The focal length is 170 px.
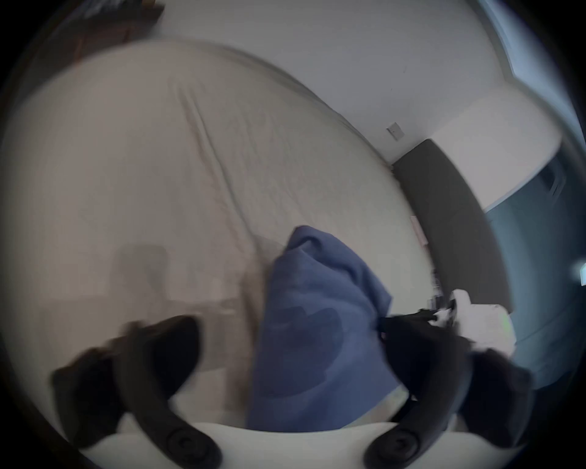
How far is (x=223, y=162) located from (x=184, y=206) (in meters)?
0.08

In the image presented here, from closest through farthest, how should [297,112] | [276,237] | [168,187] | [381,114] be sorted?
[168,187] → [276,237] → [297,112] → [381,114]

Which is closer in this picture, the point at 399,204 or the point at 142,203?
the point at 142,203

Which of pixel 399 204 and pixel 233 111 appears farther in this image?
pixel 399 204

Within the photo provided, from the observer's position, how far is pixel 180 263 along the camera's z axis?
4.47 inches

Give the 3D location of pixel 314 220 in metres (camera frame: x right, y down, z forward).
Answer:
(0.030, -0.021, 0.246)

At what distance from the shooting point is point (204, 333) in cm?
10.3

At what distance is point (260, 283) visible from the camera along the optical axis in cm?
15.2

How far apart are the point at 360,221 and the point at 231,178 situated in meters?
0.28

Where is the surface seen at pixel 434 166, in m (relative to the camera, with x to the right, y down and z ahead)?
(1.125, -0.546, 1.015)

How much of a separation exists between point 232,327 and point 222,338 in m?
0.01

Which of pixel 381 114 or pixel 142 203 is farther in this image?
pixel 381 114

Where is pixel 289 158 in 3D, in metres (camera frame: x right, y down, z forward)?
(-0.007, -0.130, 0.277)

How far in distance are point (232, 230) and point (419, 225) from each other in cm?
132.8

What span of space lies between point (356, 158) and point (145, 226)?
26.95 inches

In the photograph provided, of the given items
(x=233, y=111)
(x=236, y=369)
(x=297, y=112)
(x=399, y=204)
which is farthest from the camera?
(x=399, y=204)

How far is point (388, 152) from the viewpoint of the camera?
1323 mm

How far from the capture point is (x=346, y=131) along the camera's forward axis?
78.0 centimetres

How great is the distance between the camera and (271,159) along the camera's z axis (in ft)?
0.80

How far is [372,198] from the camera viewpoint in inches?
19.58

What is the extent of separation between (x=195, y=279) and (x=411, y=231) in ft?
3.15

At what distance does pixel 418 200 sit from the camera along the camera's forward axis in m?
1.09

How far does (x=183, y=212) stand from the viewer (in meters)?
0.13
